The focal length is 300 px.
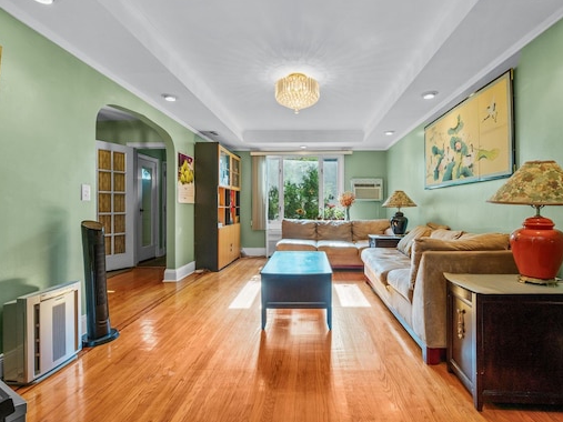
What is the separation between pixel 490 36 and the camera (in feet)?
7.11

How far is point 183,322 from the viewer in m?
2.95

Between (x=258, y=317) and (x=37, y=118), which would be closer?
(x=37, y=118)

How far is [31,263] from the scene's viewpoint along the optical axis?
89.9 inches

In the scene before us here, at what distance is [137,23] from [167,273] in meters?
3.31

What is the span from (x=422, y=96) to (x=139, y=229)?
541 centimetres

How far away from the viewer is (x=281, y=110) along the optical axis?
4749 millimetres

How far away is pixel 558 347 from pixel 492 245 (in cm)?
74

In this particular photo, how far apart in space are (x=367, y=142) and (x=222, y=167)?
2.92 m

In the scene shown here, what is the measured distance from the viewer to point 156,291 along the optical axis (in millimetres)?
4059

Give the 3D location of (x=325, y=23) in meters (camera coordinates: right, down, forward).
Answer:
(0.37, -1.52, 2.42)

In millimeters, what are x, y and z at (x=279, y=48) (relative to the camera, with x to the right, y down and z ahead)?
(-10, -1522, 2823)

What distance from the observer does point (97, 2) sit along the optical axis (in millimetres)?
2007

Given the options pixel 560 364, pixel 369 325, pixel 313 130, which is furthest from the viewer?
pixel 313 130

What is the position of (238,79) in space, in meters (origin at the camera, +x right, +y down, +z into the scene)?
(-0.49, -1.54, 3.57)

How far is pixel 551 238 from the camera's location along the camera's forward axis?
1.57 m

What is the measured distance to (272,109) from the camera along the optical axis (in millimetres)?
4712

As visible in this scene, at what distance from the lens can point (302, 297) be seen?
268 centimetres

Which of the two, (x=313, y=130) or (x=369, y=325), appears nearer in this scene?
(x=369, y=325)

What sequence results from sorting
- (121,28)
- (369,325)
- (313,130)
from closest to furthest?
1. (121,28)
2. (369,325)
3. (313,130)

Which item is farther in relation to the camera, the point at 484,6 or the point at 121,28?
the point at 121,28

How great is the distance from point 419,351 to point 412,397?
62 centimetres

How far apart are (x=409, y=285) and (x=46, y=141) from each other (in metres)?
3.02
